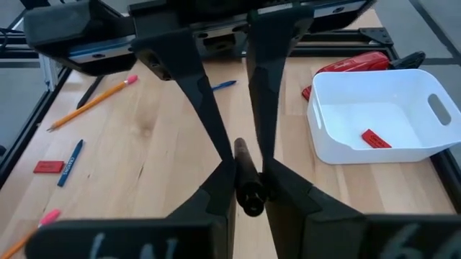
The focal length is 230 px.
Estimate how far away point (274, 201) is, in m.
0.092
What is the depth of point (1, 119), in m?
0.468
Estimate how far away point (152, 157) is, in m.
0.408
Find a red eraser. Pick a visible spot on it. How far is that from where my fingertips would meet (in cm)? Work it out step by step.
Where the fingertips would meet: pixel (253, 168), depth ≈ 10.9 cm
Red eraser: pixel (47, 166), depth ≈ 40.2 cm
Forward = object depth - fingertip depth = 40.2 - 10.9 = 29.3 cm
Right of the fingertips ≈ -33.0 cm
Down from the fingertips ≈ 4.7 cm
Total distance = √(forward² + right² + down²) = √(29.3² + (-33.0)² + 4.7²) = 44.4 cm
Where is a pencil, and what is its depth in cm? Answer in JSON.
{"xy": [132, 79], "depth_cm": 51.2}
